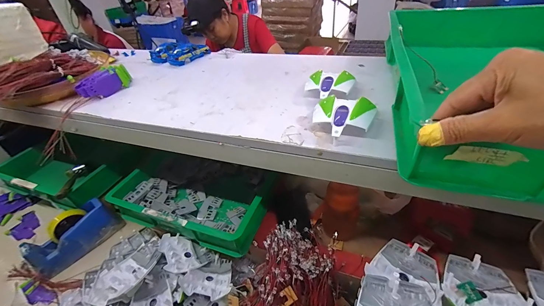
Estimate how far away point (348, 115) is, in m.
0.369
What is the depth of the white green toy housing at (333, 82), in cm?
47.2
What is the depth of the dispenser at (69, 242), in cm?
67.8
